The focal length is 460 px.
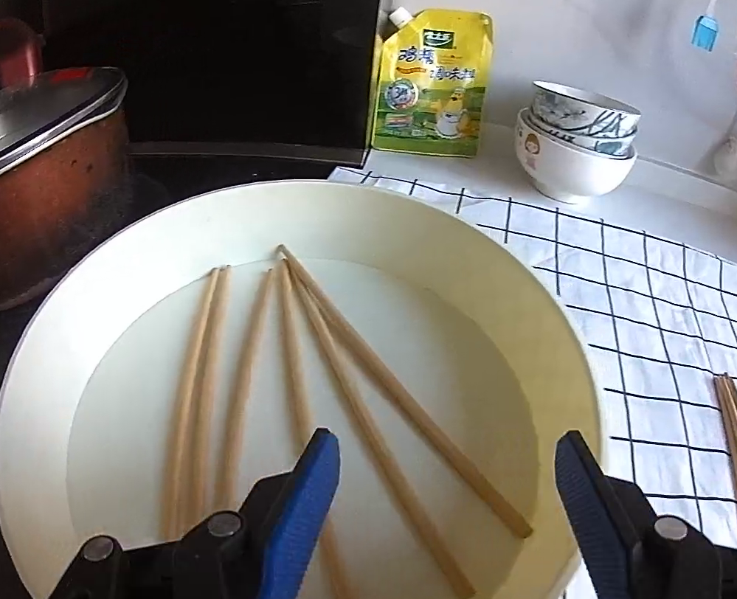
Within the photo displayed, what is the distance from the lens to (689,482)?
215mm

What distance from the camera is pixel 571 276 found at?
0.355 m

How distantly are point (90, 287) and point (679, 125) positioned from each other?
0.633 meters

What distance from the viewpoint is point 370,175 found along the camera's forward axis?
0.434 m

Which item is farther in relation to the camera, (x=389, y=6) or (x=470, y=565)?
(x=389, y=6)

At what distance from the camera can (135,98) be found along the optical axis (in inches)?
18.37

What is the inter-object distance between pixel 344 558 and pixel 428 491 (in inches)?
2.02

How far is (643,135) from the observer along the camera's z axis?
0.472m

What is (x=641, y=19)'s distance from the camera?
37.7 centimetres

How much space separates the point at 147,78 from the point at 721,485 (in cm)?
67.4

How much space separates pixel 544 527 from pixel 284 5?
18.84 inches

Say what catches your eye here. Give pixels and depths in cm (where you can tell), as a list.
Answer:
- yellow seasoning pouch [432, 84]: 46.8 cm
- wide cream basin [544, 302]: 22.1 cm
- brown lidded pot [14, 190]

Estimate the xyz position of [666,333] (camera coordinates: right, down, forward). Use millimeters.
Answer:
(243, 26, 313)

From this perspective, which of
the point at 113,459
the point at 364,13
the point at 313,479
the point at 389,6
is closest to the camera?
the point at 313,479

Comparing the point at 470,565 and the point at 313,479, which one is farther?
the point at 470,565

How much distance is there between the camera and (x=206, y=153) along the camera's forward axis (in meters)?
0.498

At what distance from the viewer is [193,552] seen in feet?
0.223

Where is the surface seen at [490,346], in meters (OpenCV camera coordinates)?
(0.073, 0.028, 0.265)
